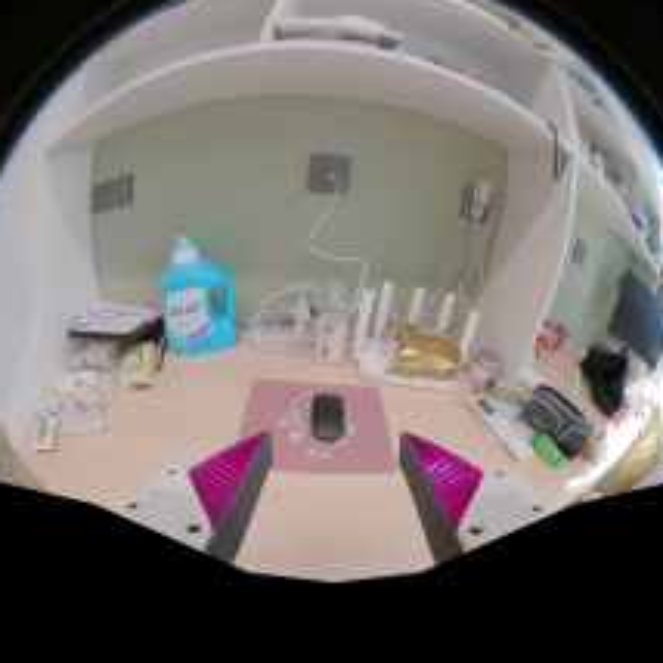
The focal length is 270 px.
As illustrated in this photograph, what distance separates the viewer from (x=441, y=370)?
21.10 inches

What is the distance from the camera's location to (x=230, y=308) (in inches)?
23.60

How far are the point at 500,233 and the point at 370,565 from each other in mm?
780

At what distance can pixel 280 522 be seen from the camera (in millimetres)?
297

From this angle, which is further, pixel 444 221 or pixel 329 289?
pixel 444 221

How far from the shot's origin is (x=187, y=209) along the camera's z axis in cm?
53.8

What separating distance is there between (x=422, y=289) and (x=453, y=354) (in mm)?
165

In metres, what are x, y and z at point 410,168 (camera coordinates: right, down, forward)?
(0.181, -0.379, 0.528)

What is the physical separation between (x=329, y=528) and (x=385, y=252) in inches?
23.04

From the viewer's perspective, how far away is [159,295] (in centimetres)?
64.0

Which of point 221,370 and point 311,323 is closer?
point 221,370

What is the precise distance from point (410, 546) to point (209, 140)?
856 millimetres

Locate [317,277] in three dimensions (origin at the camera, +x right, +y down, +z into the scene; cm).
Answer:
(-3.4, -13.3, 65.5)

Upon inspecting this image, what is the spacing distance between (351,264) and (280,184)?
10.18 inches

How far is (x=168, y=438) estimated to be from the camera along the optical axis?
0.380 meters

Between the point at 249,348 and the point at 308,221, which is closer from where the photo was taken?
the point at 308,221

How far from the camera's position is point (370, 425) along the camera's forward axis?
1.538 feet

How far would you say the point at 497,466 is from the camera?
1.275 ft

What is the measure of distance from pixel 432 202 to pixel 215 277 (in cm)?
52.9

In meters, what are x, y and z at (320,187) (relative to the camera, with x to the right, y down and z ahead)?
(-0.025, -0.319, 0.540)

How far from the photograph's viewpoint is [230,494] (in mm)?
90
